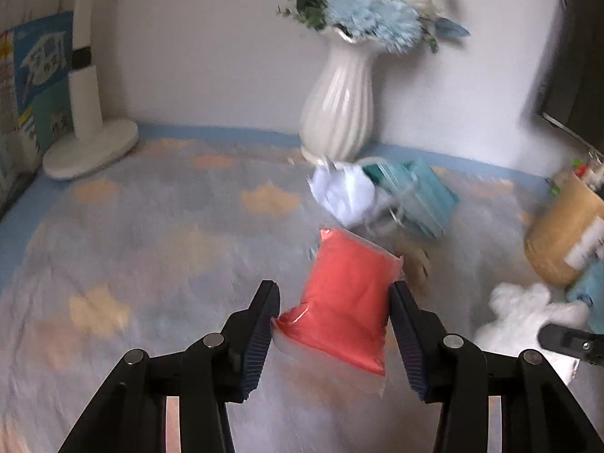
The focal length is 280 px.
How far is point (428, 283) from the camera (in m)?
0.23
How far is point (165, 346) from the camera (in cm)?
13.4
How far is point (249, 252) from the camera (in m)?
0.21
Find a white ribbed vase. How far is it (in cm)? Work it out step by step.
Pixel: (335, 126)
Endpoints: (310, 92), (373, 107)
Size in pixels = √((373 − 310)² + (107 − 92)²) = 65 px
Actual size ≈ 7.5 cm
Depth = focal length × actual size / size in pixels = 280 × 7.5 / 65 = 32.3 cm
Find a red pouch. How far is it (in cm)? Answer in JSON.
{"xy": [338, 323], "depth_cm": 11.1}
